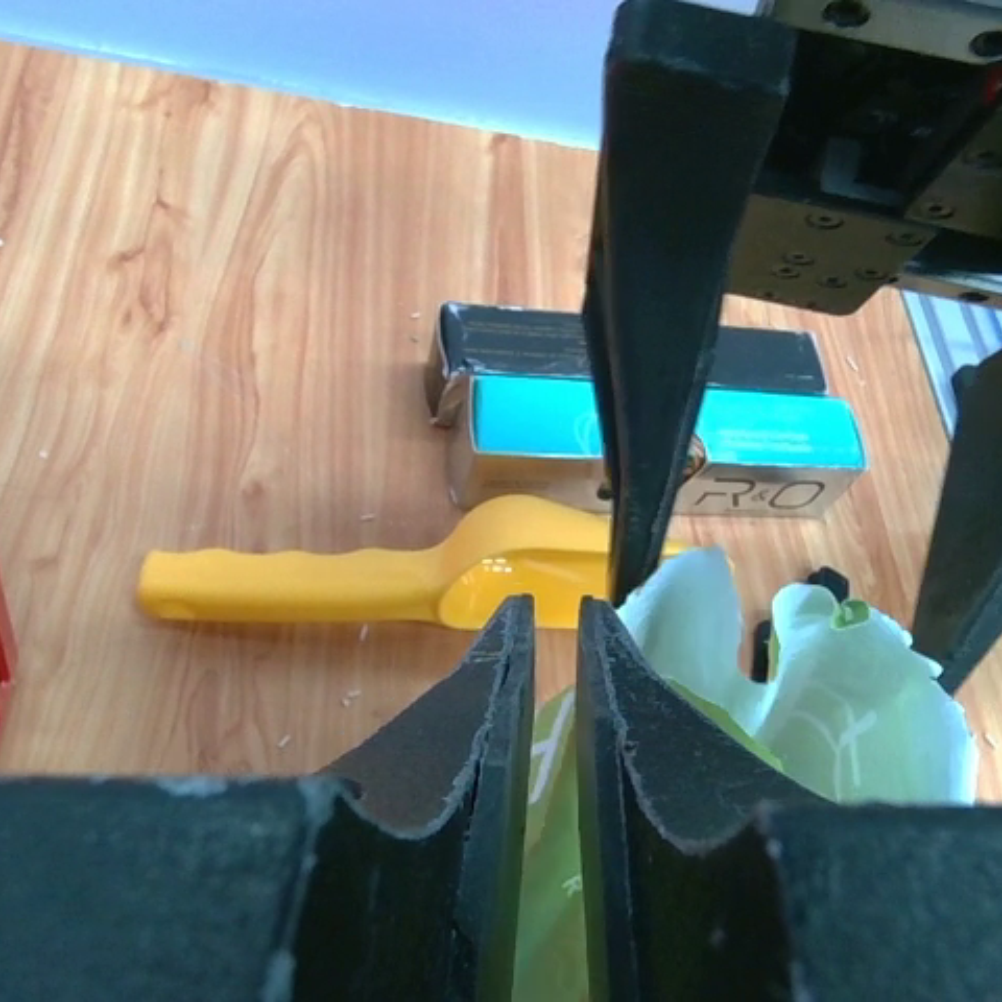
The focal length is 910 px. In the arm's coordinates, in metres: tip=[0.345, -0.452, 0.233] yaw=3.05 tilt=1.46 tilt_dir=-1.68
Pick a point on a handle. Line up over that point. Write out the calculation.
Handle: pixel (216, 585)
Spot straight below the gripper: (433, 867)
Gap right in the image ≈ -0.092 m
Gap up in the image ≈ 0.089 m
Image right, in the arm's axes = (cos(yaw), sin(yaw)) = (cos(3.05), sin(3.05)) = (-0.996, 0.091)
Image up, in the arm's axes = (-sin(yaw), cos(yaw)) = (-0.091, -0.996)
Move = gap right · image right + gap up · image up = -0.092 · (-0.996, 0.091) + 0.089 · (-0.091, -0.996) = (0.084, -0.097) m
Goal = tip + move = (0.345, -0.452) + (0.084, -0.097) = (0.429, -0.549) m
Length of the move = √(0.084² + (-0.097)²) = 0.128 m
Lined up before the move (within 0.02 m)? 0.128 ≥ 0.02, so no
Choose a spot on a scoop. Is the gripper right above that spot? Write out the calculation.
Scoop: pixel (522, 547)
Spot straight below the gripper: (433, 867)
Gap right in the image ≈ 0.019 m
Gap up in the image ≈ 0.105 m
Image right, in the arm's axes = (cos(yaw), sin(yaw)) = (cos(3.05), sin(3.05)) = (-0.996, 0.091)
Image up, in the arm's axes = (-sin(yaw), cos(yaw)) = (-0.091, -0.996)
Move = gap right · image right + gap up · image up = 0.019 · (-0.996, 0.091) + 0.105 · (-0.091, -0.996) = (-0.028, -0.103) m
Goal = tip + move = (0.345, -0.452) + (-0.028, -0.103) = (0.317, -0.555) m
Length of the move = √((-0.028)² + (-0.103)²) = 0.107 m
Lined up (within 0.02 m)? 0.107 ≥ 0.02, so no
